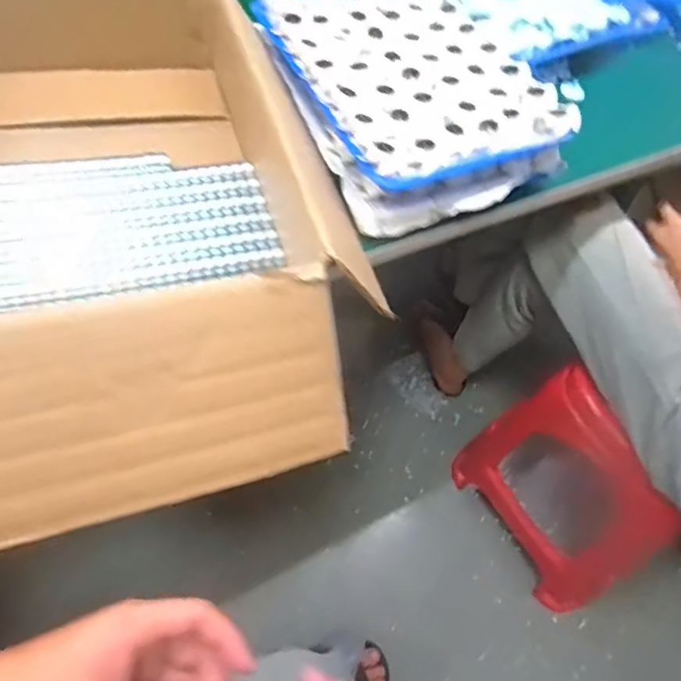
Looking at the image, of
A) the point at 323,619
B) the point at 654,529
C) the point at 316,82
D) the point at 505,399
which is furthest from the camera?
the point at 505,399

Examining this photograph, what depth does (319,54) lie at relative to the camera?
0.58m

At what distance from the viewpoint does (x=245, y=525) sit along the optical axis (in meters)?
1.12

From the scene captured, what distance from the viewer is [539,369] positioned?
1215mm

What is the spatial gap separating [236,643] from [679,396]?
60.8 cm

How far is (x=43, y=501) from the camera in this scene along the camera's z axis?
13.83 inches

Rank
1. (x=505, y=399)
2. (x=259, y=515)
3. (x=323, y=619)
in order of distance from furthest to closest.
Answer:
(x=505, y=399)
(x=259, y=515)
(x=323, y=619)

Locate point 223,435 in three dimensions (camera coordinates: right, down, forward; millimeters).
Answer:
(-78, 64, 377)

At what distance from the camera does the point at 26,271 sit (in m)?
0.46

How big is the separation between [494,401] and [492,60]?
33.20 inches

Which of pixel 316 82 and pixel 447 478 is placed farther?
pixel 447 478

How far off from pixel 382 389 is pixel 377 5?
794 mm

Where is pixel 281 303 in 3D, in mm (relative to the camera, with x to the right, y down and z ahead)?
(-41, -25, 380)

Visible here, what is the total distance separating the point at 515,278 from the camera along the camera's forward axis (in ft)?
2.91

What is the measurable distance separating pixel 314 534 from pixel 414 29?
3.002 ft

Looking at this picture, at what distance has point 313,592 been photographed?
1028mm

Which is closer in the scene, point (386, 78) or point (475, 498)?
point (386, 78)

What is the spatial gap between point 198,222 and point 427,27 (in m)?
0.37

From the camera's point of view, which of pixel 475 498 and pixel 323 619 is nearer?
pixel 323 619

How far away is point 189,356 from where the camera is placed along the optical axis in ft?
1.19

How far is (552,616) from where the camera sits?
3.494 feet

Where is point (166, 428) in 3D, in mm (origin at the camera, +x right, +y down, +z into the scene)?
(-113, 57, 365)

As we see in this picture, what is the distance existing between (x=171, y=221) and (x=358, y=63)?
10.47 inches
